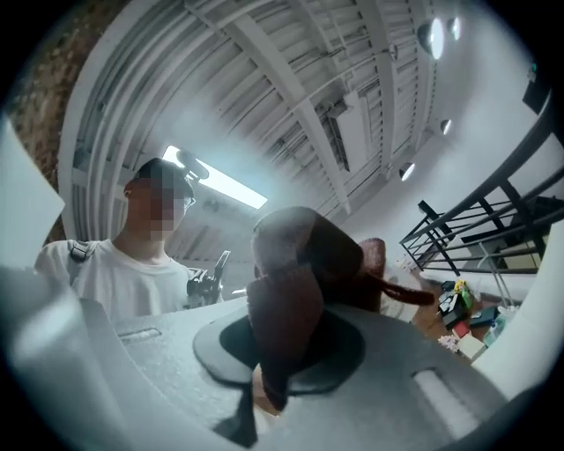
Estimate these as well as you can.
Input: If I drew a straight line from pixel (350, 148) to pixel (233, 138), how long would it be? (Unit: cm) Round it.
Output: ~187 cm
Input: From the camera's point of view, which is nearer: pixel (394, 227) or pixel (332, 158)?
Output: Pixel (332, 158), it seems.
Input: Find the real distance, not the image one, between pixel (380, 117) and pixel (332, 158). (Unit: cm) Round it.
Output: That's roughly 176 cm.
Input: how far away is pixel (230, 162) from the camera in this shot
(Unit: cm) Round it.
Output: It's 161 cm away.
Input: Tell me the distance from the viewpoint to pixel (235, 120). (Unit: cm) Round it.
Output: That's 124 cm.
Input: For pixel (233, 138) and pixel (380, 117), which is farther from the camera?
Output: Pixel (380, 117) is the farther one.
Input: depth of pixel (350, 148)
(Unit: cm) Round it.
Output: It's 197 cm away.
